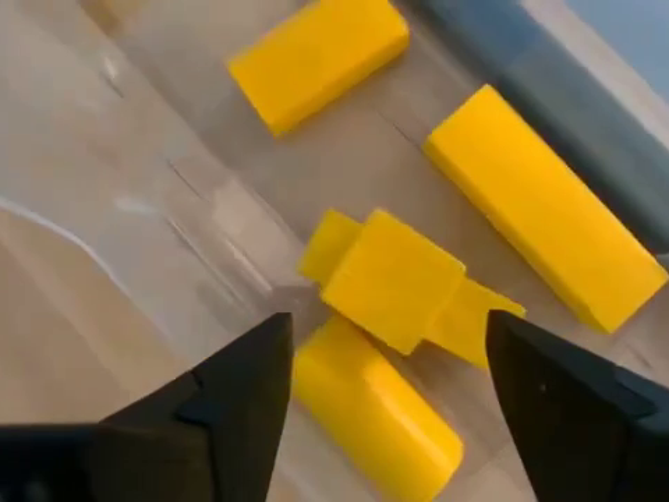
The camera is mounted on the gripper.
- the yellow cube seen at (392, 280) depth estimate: 13.6 centimeters.
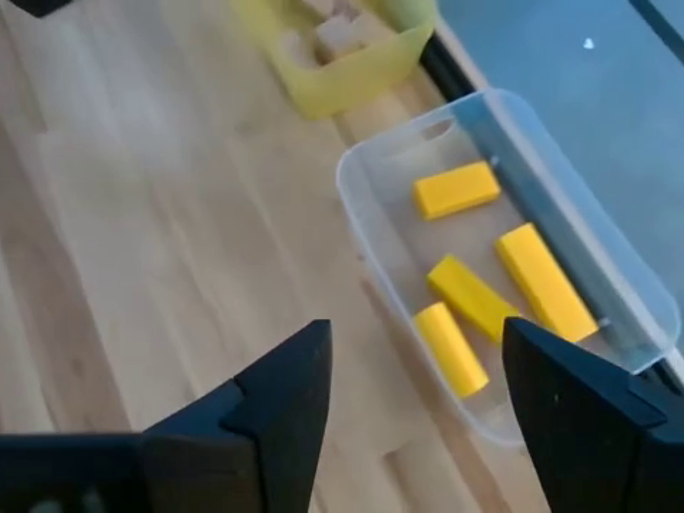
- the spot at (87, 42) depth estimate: 42.0 centimeters.
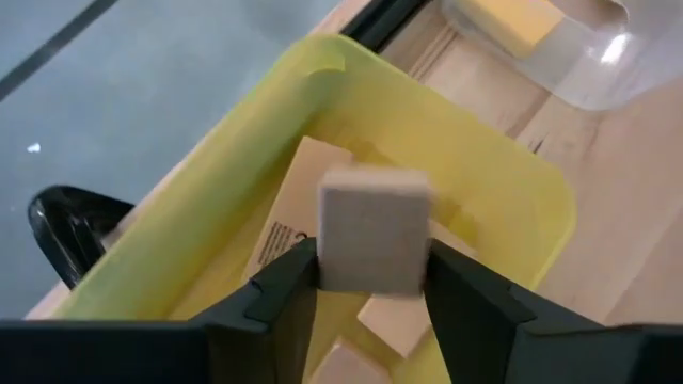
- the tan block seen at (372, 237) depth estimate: 9.0 centimeters.
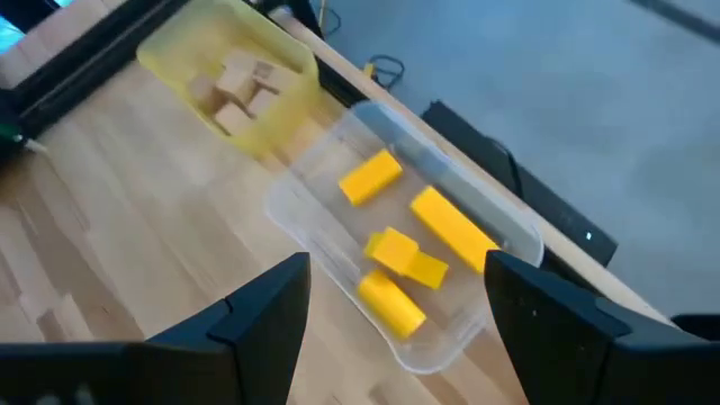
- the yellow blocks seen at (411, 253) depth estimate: 31.0 centimeters.
